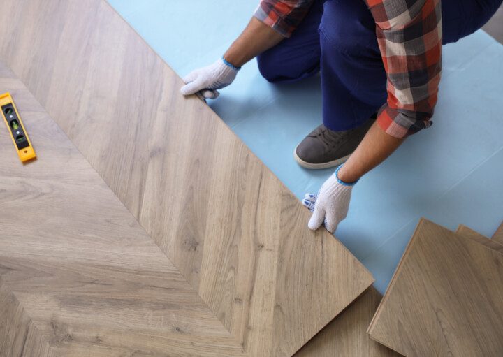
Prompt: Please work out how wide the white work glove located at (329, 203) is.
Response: 0.1 m

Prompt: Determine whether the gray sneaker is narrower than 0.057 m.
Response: No

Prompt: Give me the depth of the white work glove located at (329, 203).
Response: 1.8 m

